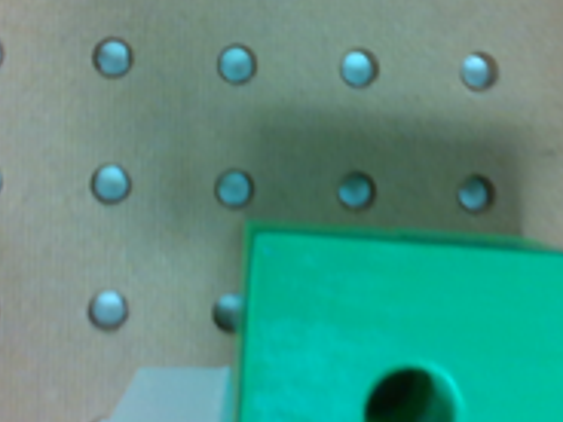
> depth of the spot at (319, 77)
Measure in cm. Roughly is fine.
Approximately 16 centimetres
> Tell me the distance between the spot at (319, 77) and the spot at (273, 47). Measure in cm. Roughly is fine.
Approximately 1 centimetre
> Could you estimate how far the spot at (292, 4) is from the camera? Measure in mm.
Approximately 160 millimetres
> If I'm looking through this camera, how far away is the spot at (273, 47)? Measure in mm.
Approximately 160 millimetres
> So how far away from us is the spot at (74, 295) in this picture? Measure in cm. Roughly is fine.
Approximately 16 centimetres
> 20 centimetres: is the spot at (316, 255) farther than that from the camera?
No
